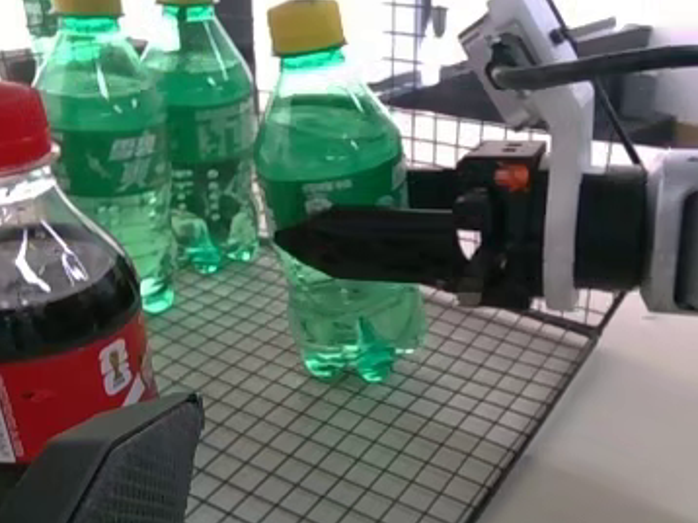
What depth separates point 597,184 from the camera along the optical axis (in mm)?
274

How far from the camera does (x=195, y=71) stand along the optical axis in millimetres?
409

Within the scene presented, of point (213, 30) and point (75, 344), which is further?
point (213, 30)

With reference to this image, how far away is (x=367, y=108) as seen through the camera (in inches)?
12.23

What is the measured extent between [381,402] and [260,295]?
0.121m

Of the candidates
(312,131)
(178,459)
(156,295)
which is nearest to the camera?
(178,459)

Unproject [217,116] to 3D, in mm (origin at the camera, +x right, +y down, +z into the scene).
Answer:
(-68, -75, 417)

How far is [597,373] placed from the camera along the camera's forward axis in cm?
37.1

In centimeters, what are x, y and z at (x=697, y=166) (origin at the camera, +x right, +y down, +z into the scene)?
(12.0, -3.3, 26.3)

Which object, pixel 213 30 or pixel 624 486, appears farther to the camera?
pixel 213 30

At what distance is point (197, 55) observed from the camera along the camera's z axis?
410 millimetres

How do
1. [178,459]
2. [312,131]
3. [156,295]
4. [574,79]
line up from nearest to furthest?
[178,459]
[574,79]
[312,131]
[156,295]

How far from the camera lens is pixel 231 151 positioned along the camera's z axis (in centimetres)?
42.9

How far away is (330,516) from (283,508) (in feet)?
0.060

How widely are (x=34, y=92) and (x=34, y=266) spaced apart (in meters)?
0.046

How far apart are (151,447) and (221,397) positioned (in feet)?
0.888

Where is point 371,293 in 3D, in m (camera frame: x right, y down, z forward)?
(0.010, 0.015, 0.337)

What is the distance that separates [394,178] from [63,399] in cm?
16.0

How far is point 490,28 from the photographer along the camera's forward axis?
27.6 centimetres

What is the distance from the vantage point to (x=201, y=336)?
0.398 metres

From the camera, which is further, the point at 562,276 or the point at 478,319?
the point at 478,319

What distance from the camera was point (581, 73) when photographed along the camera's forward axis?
0.854ft

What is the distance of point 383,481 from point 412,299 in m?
0.090
